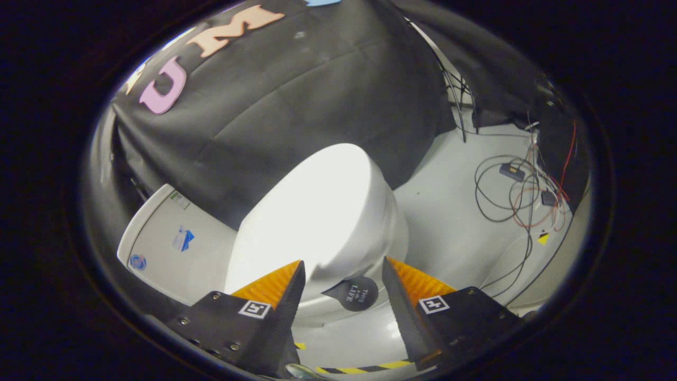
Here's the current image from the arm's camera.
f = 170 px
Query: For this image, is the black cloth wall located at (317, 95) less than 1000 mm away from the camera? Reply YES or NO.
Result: YES
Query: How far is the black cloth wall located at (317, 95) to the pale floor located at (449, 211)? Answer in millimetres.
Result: 714
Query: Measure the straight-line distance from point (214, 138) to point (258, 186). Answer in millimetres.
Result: 322
